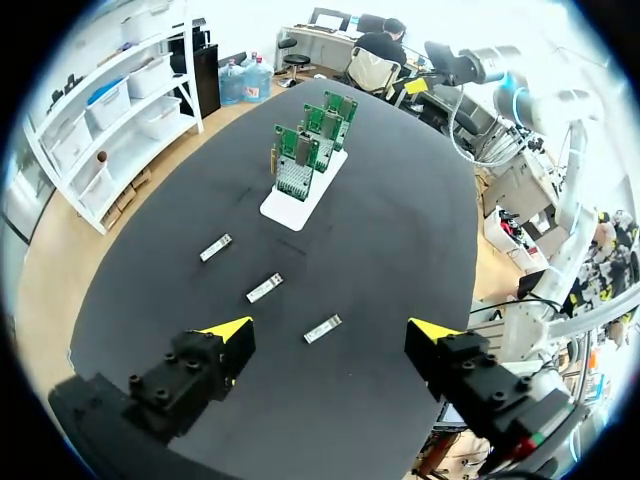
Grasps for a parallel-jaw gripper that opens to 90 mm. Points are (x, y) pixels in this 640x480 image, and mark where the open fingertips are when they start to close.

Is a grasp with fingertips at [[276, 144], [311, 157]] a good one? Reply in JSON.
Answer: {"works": false, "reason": "too_narrow"}

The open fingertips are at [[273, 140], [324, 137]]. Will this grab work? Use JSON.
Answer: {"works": false, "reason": "slips"}

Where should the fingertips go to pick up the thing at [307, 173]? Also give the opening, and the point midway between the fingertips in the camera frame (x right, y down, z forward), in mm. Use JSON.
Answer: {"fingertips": [[264, 140], [324, 162]], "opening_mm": 88, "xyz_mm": [-46, -120, 247]}

